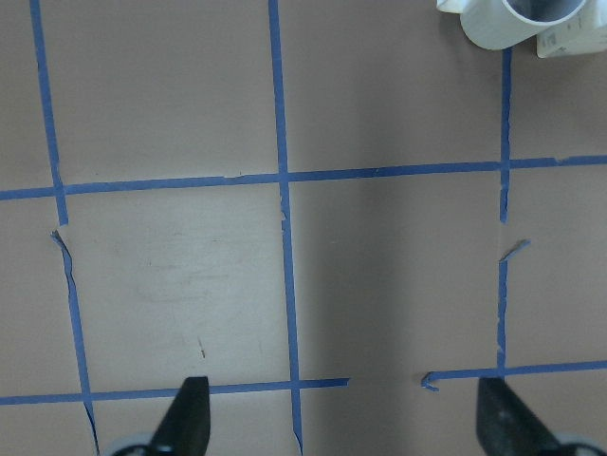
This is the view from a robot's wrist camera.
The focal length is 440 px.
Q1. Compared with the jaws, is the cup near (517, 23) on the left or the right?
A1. right

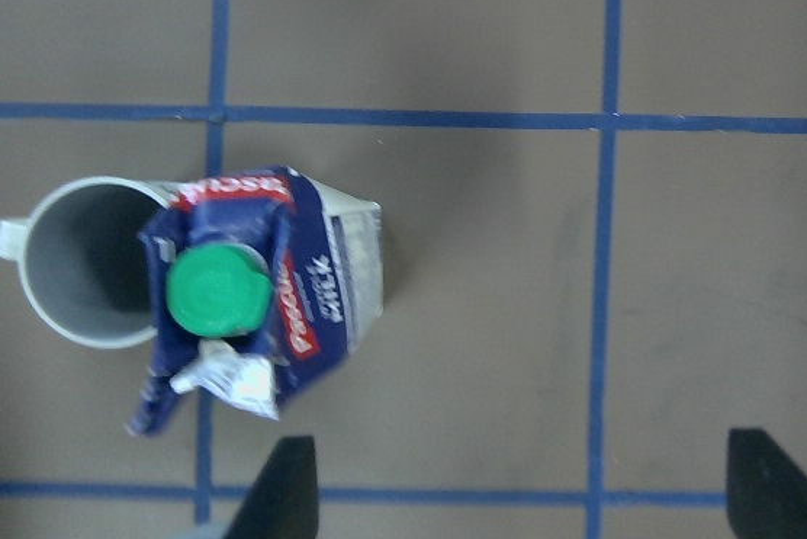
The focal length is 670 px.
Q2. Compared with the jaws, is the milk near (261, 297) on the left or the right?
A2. left

